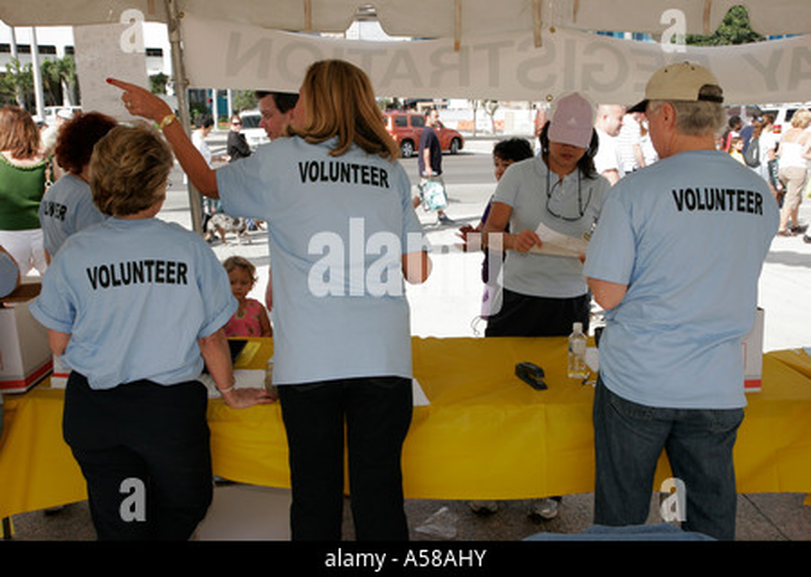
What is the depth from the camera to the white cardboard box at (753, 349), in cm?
211.9
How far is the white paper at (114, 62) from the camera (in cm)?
262.9
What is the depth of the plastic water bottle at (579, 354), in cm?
229.9
